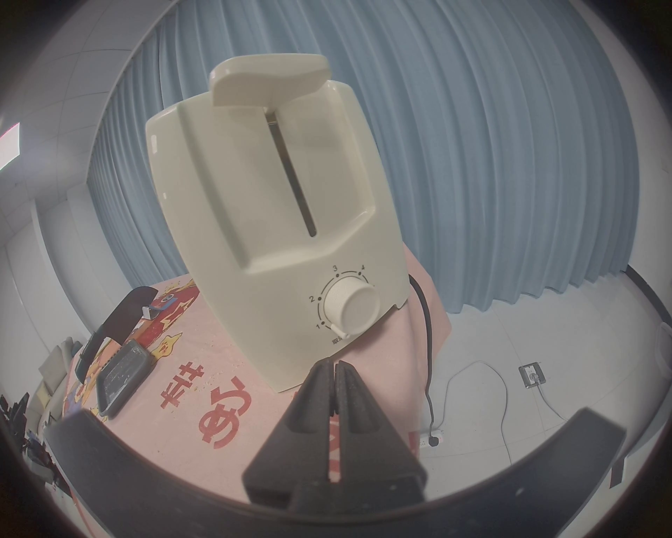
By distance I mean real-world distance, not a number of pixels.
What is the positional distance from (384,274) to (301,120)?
99mm

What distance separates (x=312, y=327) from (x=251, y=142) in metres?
0.093

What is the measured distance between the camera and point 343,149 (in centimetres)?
8.7

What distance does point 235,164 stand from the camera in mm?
63

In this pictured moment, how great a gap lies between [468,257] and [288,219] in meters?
1.001

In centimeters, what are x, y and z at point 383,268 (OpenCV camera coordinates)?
(2.9, 0.0, 11.3)

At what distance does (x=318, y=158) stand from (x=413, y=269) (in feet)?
0.786

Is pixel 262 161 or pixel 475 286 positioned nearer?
pixel 262 161

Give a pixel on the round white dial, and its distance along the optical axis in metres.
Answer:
(351, 302), 0.087 metres

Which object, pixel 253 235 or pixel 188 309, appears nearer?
pixel 253 235

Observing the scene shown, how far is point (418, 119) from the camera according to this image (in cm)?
56.1

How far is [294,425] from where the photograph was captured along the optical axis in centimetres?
4.8

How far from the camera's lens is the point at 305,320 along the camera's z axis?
0.294ft

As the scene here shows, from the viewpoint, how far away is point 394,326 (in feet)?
0.399

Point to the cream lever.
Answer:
(269, 80)

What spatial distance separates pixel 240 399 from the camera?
0.320ft

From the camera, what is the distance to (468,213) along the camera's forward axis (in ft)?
2.295

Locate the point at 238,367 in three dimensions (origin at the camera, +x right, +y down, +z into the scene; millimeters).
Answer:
(-79, 79, 124)
